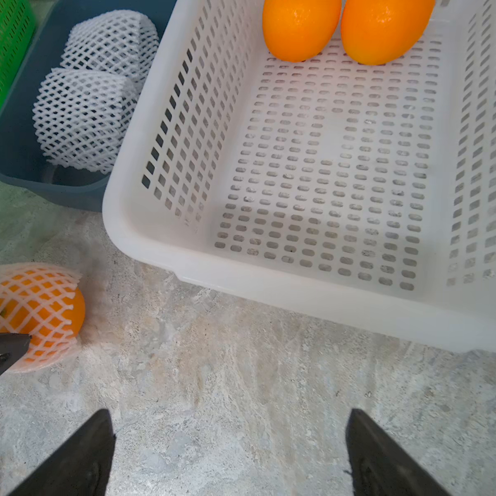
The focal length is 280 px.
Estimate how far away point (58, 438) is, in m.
0.25
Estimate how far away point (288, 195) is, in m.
0.26
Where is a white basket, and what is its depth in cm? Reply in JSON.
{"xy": [407, 199], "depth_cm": 24.2}
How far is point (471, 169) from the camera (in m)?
0.21
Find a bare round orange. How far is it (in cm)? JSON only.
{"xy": [299, 23], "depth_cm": 26.1}
